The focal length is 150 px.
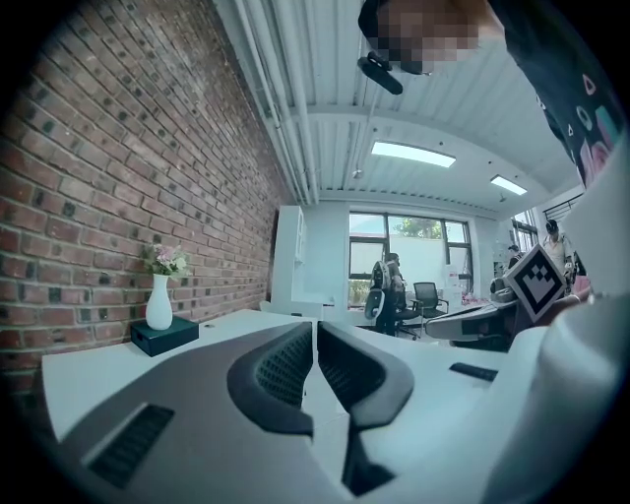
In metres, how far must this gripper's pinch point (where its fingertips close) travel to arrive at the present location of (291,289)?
1.666

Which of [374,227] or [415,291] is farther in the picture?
[374,227]

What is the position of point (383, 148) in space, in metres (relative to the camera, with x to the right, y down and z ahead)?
(0.872, -1.264, 1.540)

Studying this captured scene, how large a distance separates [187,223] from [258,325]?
0.706 meters

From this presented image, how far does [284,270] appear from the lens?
1.752 m

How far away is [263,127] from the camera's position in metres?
1.305

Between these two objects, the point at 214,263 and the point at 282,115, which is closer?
the point at 214,263

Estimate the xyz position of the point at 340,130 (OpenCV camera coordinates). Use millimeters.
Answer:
(384, -1701, 1772)

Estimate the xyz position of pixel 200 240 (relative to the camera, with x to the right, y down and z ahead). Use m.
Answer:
(-0.633, -0.051, 0.721)

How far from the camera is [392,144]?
1.451 m

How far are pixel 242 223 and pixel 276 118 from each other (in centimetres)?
117.8

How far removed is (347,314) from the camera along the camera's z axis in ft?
9.203

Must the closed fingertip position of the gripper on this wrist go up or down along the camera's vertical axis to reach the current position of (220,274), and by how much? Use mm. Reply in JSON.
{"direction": "down", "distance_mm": 113}

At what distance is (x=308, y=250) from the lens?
306.2 centimetres

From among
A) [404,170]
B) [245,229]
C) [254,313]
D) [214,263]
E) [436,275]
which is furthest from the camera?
[436,275]

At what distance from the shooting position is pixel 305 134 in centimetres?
144.9

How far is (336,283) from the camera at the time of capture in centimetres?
293.4

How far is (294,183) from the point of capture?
248.1cm

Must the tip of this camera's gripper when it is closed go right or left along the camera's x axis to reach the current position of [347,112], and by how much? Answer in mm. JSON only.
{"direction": "right", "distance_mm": 394}

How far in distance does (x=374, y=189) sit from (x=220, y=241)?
3315 mm

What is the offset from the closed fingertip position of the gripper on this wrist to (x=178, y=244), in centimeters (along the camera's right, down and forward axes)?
(-65.5, -7.8, 46.6)

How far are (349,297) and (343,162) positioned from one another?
2736 millimetres

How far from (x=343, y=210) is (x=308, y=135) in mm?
1962

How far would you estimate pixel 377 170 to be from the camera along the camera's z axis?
256.4 centimetres

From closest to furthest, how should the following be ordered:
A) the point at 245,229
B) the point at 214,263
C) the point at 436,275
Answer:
the point at 214,263
the point at 245,229
the point at 436,275

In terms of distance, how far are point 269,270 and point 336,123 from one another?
2165mm

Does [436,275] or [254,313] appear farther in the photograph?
[436,275]
